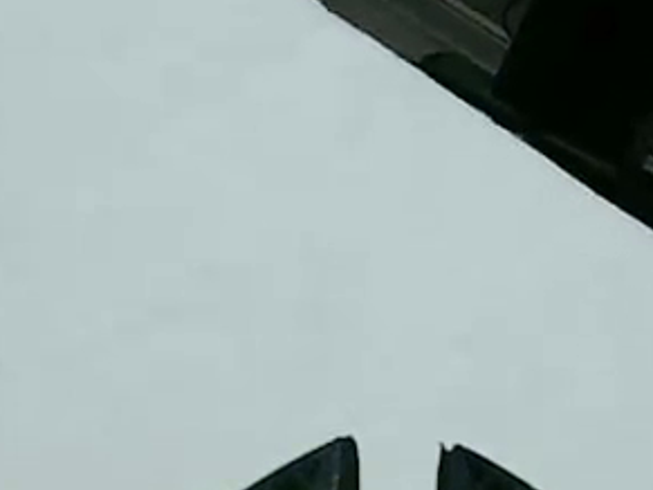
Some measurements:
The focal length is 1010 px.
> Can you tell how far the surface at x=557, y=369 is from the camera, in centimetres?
29.4
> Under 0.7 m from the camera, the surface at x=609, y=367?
Yes.
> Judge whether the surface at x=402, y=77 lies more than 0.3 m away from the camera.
Yes.
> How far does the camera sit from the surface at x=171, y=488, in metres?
0.248
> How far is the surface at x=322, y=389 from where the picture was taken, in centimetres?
27.5
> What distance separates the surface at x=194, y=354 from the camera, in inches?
10.8
